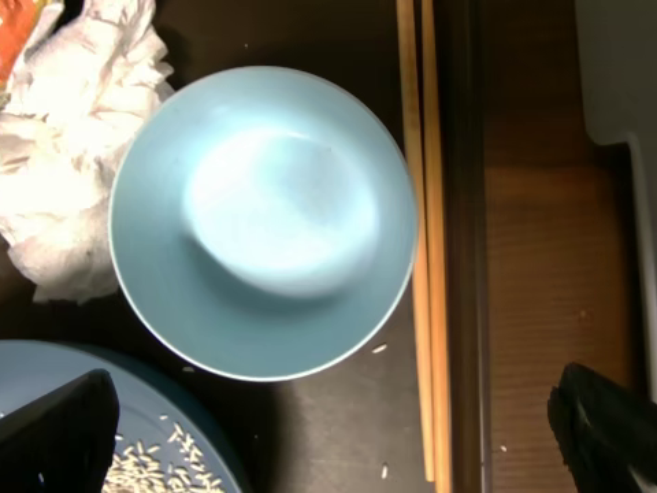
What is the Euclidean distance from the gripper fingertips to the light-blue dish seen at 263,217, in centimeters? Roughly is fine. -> 13
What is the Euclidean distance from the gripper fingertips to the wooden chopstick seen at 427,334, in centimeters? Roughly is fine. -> 13
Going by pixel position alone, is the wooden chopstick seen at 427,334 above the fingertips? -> yes
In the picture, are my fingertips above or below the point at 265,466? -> above
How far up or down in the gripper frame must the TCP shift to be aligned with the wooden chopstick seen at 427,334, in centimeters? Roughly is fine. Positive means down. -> 6
